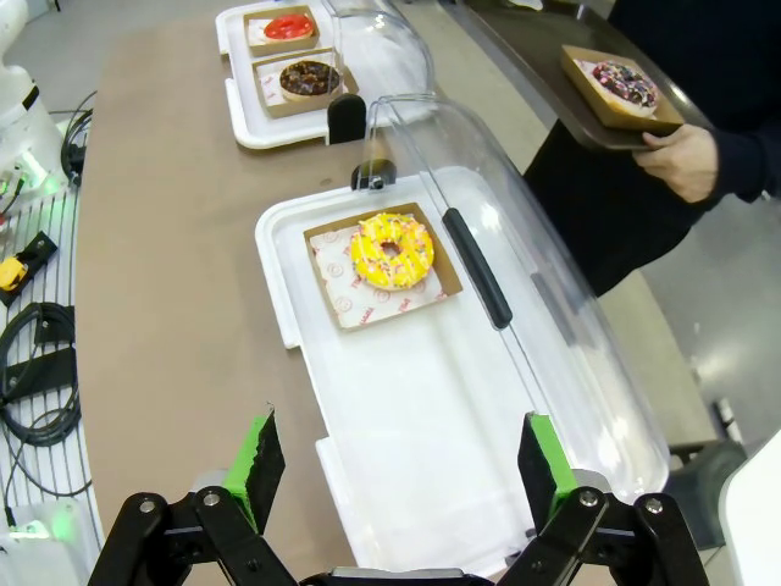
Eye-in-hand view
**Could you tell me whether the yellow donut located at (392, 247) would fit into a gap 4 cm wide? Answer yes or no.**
No

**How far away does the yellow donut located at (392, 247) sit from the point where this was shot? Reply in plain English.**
The camera is 49.3 cm from the yellow donut located at (392, 247).

